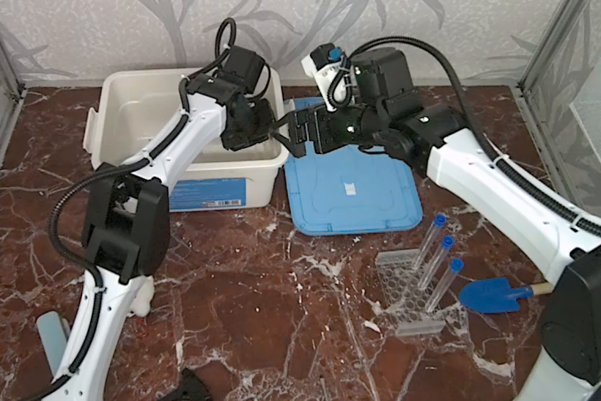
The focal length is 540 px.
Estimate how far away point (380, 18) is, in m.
1.154
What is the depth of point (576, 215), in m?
0.498
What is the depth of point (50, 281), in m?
0.935
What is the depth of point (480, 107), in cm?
120.4
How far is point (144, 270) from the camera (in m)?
0.643
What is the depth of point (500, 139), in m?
1.150
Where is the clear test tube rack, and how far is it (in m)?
(402, 299), 0.916 m
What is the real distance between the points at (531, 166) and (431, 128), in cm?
62.0
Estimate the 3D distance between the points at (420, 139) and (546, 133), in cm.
77.4
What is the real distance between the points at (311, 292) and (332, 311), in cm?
4.7
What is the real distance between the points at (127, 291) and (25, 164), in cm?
55.9
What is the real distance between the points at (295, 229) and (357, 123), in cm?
33.3
